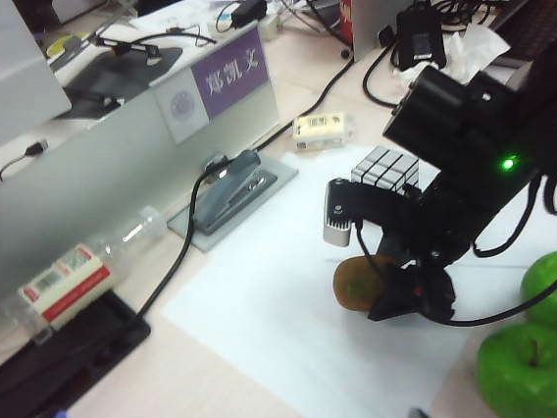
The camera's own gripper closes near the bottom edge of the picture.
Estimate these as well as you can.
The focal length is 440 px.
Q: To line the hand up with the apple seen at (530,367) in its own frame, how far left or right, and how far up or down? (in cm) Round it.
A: 20 cm to the right / 17 cm down
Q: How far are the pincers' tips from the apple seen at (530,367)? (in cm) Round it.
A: around 32 cm
